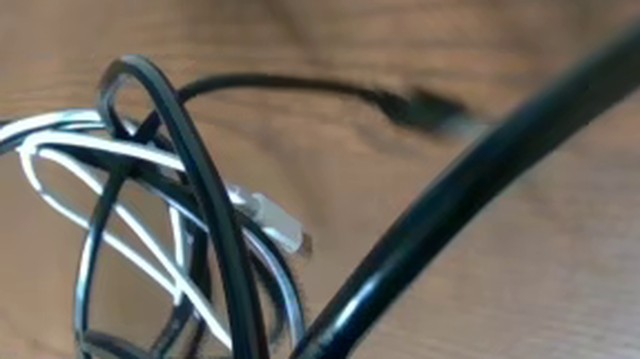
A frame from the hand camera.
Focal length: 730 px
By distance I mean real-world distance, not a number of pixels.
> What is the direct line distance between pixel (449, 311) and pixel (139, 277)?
Approximately 0.283 meters.
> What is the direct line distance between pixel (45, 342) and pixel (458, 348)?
Approximately 0.498 meters.
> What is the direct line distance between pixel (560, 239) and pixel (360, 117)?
Approximately 0.112 meters.
